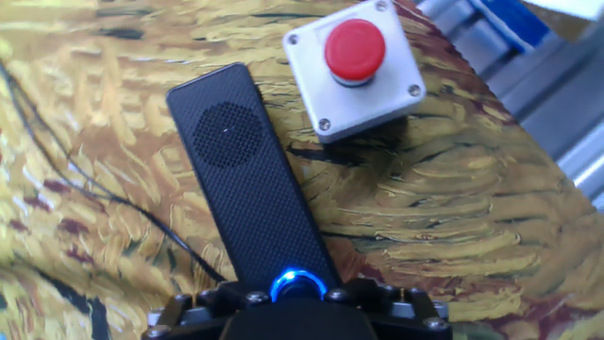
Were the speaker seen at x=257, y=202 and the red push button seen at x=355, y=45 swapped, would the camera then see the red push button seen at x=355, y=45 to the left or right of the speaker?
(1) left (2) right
(1) left
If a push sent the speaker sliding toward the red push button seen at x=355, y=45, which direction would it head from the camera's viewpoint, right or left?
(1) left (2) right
(2) right
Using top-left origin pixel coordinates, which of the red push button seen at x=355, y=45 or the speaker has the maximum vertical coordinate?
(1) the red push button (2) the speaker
(2) the speaker
